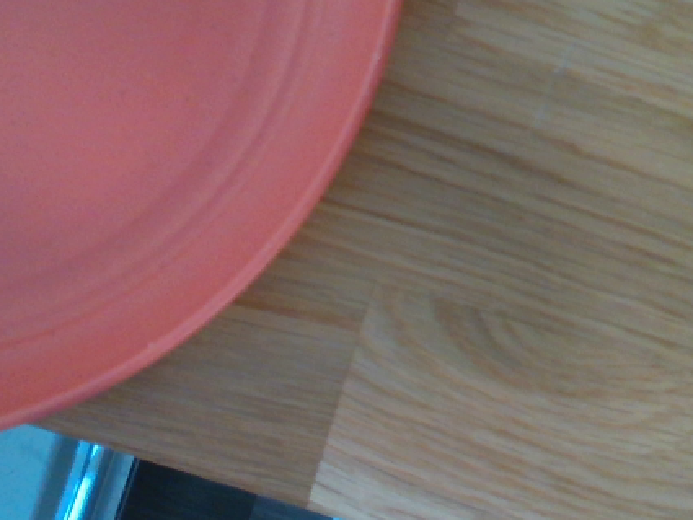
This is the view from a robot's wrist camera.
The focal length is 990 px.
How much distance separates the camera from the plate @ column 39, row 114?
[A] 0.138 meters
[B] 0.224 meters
[B] 0.224 meters

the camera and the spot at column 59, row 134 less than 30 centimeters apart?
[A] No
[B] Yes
[B] Yes

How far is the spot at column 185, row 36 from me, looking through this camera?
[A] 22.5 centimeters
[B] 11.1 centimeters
[A] 22.5 centimeters

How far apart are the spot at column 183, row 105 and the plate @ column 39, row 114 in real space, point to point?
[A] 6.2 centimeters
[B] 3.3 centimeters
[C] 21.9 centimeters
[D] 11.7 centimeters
[B] 3.3 centimeters

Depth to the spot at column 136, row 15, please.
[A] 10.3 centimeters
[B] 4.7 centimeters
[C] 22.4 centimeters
[C] 22.4 centimeters

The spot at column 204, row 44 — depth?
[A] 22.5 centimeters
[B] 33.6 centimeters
[A] 22.5 centimeters

